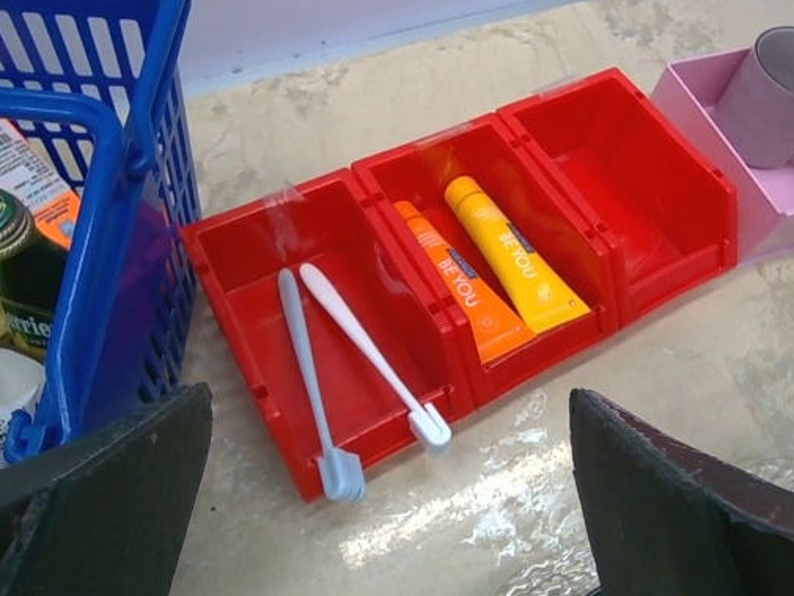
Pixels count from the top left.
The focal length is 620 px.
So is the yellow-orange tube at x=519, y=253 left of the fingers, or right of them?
right

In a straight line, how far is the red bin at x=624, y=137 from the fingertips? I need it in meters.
I'd put it at 0.425 meters.

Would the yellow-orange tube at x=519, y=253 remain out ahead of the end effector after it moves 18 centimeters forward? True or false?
True

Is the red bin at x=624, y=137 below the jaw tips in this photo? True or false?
False.

